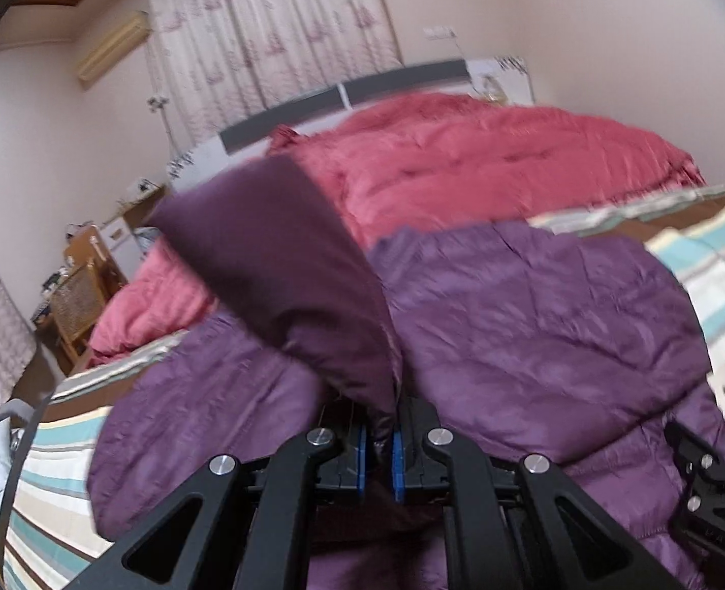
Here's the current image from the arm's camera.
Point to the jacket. (283, 265)
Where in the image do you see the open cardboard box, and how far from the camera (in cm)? not visible
